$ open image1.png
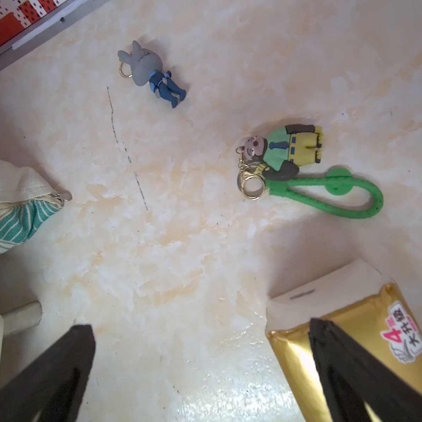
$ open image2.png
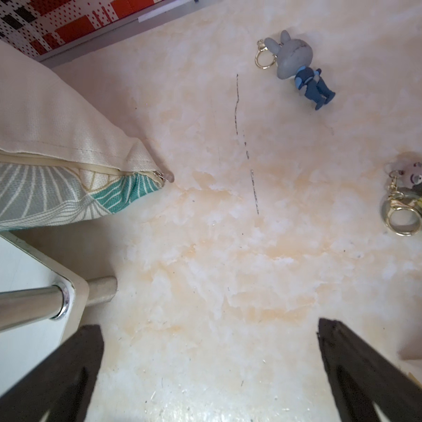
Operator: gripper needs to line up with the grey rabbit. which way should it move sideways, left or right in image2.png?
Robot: Right
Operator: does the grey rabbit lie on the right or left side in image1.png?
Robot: Left
